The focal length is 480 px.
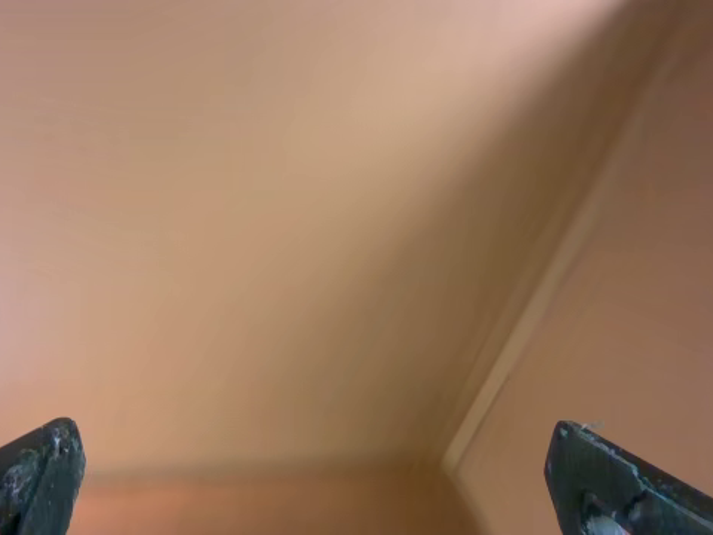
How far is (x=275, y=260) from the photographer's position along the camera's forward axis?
52.4 cm

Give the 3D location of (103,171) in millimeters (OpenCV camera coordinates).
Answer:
(-227, -86, 413)

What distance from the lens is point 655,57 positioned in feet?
1.821

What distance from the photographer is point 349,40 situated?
433mm

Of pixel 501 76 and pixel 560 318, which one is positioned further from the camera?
pixel 560 318

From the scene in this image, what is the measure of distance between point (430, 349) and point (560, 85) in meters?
0.361

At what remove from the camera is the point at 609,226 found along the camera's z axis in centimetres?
59.5

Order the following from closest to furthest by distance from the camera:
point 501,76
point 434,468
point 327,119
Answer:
point 327,119, point 501,76, point 434,468

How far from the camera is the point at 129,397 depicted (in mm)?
561

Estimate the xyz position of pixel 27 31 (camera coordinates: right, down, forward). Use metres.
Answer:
(-0.249, -0.179, 0.342)

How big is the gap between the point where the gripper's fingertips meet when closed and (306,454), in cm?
66.3

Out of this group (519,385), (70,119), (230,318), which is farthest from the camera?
(519,385)

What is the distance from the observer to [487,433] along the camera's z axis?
72.1cm

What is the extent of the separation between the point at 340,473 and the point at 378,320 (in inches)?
10.46

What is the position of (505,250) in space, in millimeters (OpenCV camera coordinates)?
(187, -21, 626)

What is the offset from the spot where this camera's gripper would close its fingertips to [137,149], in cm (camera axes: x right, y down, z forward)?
(-18.7, -14.0, 31.9)

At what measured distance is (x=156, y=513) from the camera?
0.587 metres

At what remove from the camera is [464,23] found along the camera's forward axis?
0.465 meters

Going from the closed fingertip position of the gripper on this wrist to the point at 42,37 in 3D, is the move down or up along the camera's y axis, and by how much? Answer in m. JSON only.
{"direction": "up", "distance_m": 0.211}

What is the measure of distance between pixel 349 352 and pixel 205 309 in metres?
0.201

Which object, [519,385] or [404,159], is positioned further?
[519,385]

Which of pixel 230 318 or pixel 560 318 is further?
pixel 560 318

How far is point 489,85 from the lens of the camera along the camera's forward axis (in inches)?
19.91

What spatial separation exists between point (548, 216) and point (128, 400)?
56.5cm

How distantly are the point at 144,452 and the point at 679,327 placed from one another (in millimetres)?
644

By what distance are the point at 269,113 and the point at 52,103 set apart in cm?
18.1

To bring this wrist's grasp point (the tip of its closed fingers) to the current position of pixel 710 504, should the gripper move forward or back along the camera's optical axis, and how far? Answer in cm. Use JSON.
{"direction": "back", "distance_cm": 2.8}
